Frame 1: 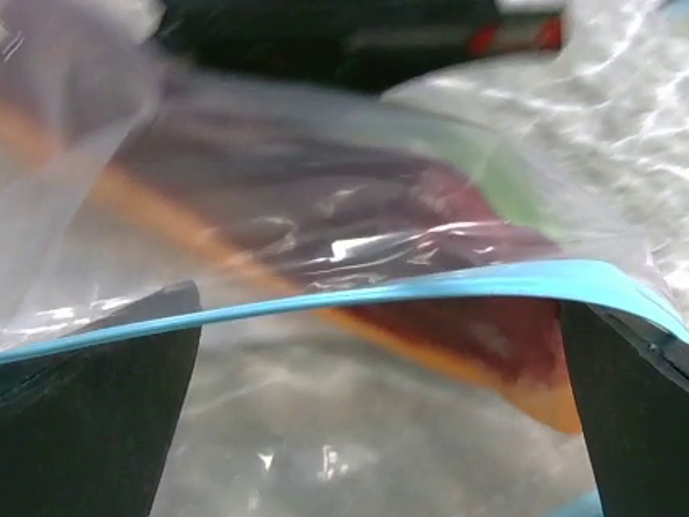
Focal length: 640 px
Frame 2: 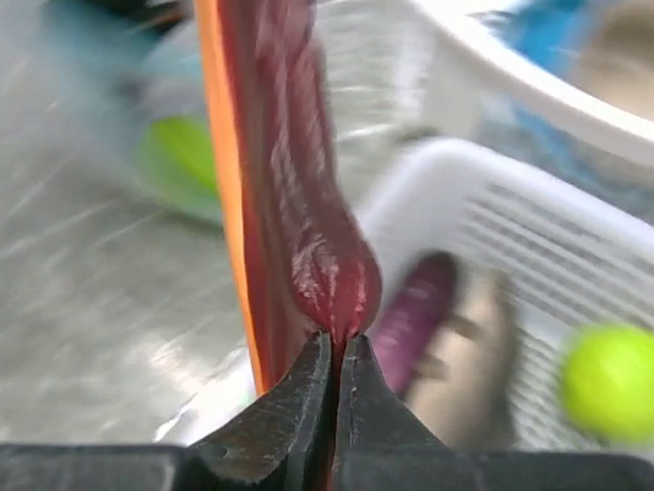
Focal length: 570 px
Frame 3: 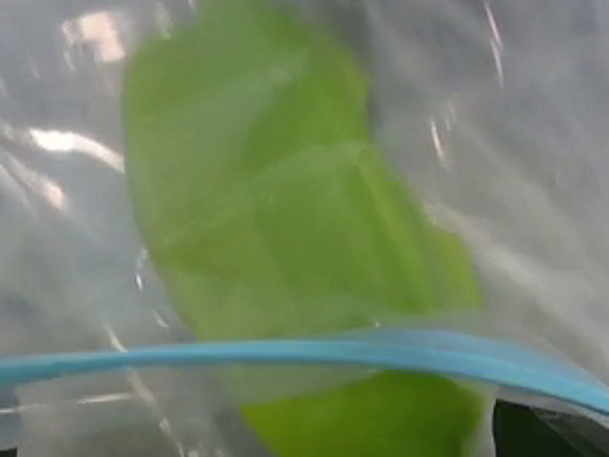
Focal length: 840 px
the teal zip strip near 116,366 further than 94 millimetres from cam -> Yep
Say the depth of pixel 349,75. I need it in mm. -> Pixel 349,75 sits about 190 millimetres away.
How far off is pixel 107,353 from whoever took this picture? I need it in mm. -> 172 millimetres from the camera.
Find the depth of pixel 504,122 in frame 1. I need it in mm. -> Close to 277 millimetres.
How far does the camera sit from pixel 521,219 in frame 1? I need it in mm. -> Approximately 265 millimetres.
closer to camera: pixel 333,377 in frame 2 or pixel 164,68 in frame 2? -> I'd say pixel 333,377 in frame 2.
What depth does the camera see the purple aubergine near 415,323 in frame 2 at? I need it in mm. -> 374 millimetres or so.
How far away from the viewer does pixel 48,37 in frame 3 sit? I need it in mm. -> I'd say 188 millimetres.
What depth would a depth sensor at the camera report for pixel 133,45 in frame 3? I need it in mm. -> I'd say 189 millimetres.
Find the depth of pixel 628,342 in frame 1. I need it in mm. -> Around 105 millimetres.
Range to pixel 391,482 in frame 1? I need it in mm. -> Its depth is about 226 millimetres.
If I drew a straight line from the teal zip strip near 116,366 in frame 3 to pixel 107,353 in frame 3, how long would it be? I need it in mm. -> They're about 3 millimetres apart.
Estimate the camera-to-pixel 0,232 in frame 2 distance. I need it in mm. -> 442 millimetres.
